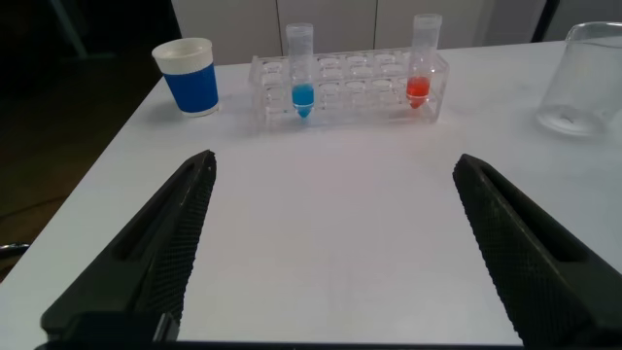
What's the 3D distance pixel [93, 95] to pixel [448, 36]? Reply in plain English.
Estimated: 2.50 metres.
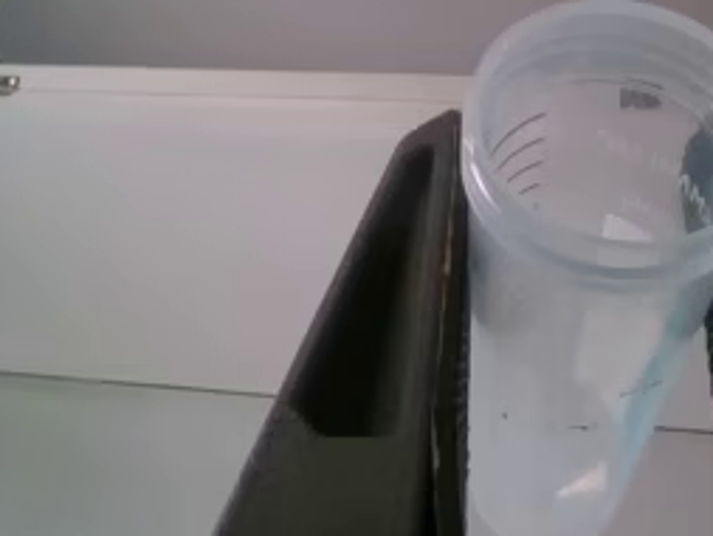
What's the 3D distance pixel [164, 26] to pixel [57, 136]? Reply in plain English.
Estimated: 0.26 metres.
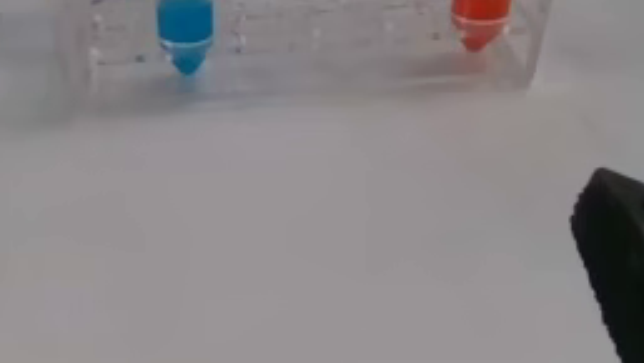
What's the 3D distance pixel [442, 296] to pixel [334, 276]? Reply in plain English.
Estimated: 0.04 metres.
